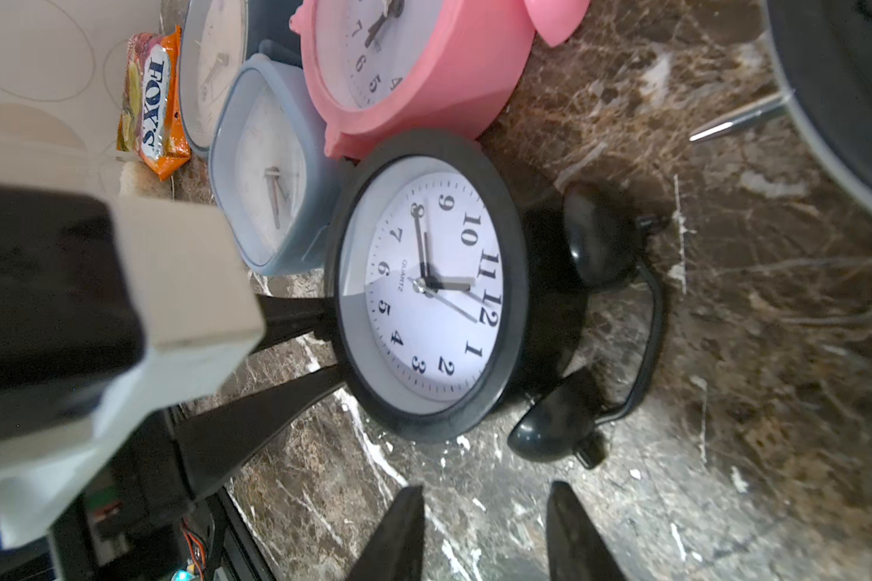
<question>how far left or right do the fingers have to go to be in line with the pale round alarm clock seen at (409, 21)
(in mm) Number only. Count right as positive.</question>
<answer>-31</answer>
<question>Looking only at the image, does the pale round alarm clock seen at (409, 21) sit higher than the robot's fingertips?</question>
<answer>yes</answer>
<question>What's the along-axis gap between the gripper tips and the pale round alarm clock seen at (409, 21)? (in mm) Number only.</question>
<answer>123</answer>
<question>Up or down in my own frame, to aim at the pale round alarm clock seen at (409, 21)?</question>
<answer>up</answer>
